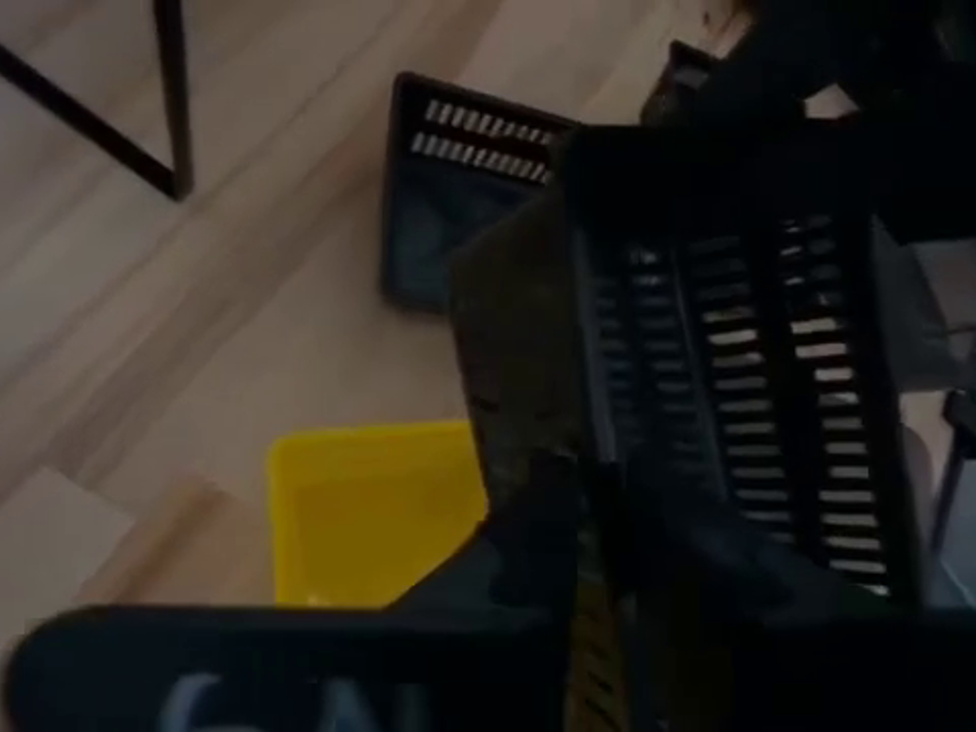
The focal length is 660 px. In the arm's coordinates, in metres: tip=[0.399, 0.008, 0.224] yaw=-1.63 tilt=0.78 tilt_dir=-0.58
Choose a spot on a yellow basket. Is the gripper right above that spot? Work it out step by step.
Yellow basket: pixel (373, 507)
Spot straight below the gripper: (354, 547)
Gap right in the image ≈ 0.006 m
Gap up in the image ≈ 0.018 m
Image right, in the arm's axes = (cos(yaw), sin(yaw)) = (cos(-1.63), sin(-1.63)) = (-0.059, -0.998)
Image up, in the arm's axes = (-sin(yaw), cos(yaw)) = (0.998, -0.059)
Move = gap right × image right + gap up × image up = 0.006 × (-0.059, -0.998) + 0.018 × (0.998, -0.059) = (0.018, -0.007) m
Target = tip + move = (0.399, 0.008) + (0.018, -0.007) = (0.417, 0.001) m
Length of the move = √(0.018² + (-0.007)²) = 0.019 m
Lined up (within 0.02 m)? 0.019 < 0.02, so yes
